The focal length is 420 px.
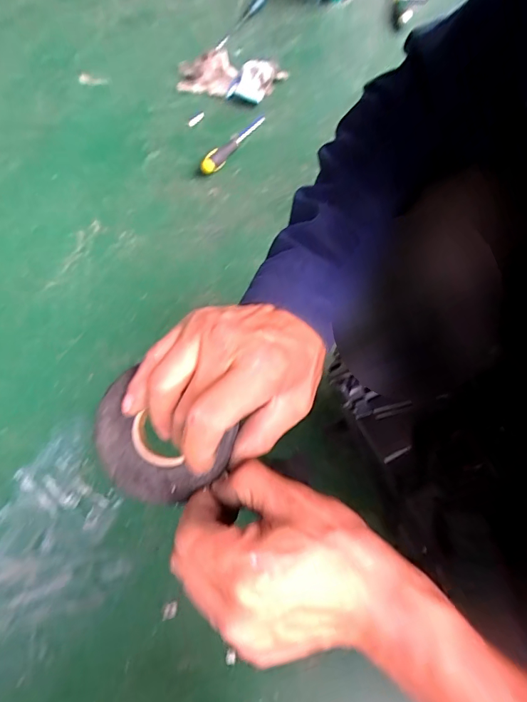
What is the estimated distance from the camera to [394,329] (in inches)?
14.70

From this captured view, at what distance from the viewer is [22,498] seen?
0.573 metres

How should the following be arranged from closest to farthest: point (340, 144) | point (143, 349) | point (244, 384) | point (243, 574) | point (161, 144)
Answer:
point (243, 574)
point (244, 384)
point (340, 144)
point (143, 349)
point (161, 144)

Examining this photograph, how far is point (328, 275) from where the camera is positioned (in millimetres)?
330

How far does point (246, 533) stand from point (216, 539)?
0.051ft

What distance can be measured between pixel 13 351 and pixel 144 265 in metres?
0.254

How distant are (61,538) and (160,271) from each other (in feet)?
1.442

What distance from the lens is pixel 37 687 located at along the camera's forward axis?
48.1 centimetres

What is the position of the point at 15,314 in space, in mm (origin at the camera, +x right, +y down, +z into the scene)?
(-414, -61, 698)

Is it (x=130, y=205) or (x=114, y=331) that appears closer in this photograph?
(x=114, y=331)

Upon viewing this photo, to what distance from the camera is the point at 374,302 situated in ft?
1.172

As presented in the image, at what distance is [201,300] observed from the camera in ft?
2.456

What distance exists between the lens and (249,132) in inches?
34.70

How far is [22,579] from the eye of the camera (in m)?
0.534

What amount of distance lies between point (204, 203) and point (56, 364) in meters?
0.404

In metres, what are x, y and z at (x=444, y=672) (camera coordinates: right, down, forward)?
(0.084, 0.148, 0.193)

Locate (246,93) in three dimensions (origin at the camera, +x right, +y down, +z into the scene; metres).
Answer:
(-0.037, -0.551, 0.897)

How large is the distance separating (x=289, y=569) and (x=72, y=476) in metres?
0.489

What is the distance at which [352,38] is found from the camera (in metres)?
1.052

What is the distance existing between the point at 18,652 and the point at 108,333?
0.438 metres

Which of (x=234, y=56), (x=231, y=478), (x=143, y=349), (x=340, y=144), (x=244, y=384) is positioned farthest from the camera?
(x=234, y=56)

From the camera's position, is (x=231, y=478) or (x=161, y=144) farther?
(x=161, y=144)

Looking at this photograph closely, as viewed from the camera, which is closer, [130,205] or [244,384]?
[244,384]
